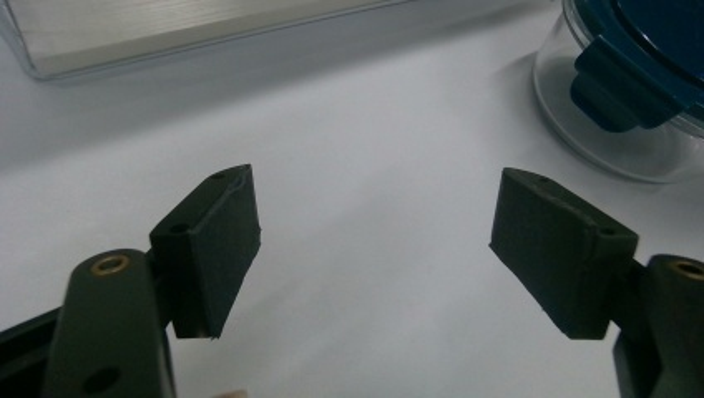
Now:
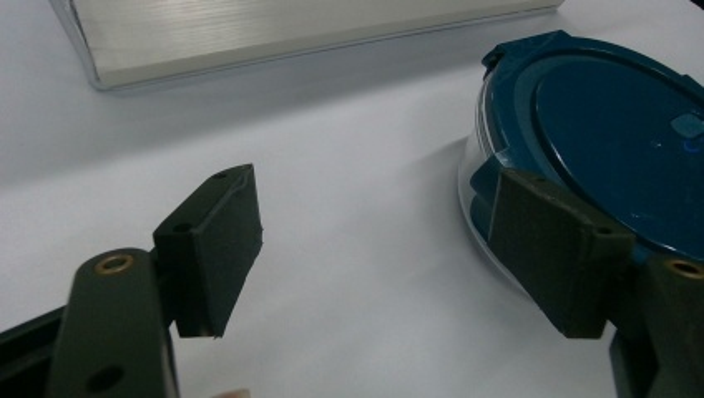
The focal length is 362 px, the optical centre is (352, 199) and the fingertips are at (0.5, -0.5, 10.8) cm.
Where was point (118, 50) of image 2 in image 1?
[55, 33]
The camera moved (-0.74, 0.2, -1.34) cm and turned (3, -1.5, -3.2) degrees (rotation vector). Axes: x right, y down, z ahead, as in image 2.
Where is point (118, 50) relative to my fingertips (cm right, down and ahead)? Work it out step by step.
Match in image 1: (55, 33)
Lens distortion: small
With the camera's turn undone = (55, 33) rotated by (-3, 1.5, 3.2) degrees = (86, 43)
Parallax in x = 86 − 118 = -32 px
Pixels from centre = 86 − 352 = -266 px
Depth = (focal length × move right − pixels from centre × move ahead) / parallax = (362 × (-0.74) − (-266) × (-1.34)) / (-32) = (-267.88 − 356.44) / (-32) = -624.32 / (-32) = 19.5 cm
Right of the camera = (x − centre x) × depth / focal length = (118 − 352) × 19.5 / 362 = -12.6 cm
Down from the camera = (y − centre y) × depth / focal length = (50 − 199) × 19.5 / 362 = -8.0 cm
From the fingertips = (right, down, depth) − fingertips = (-12.6, -8.0, 19.5) − (0.5, -0.5, 10.8) = (-13.1, -7.5, 8.7) cm
Between the fingers? no
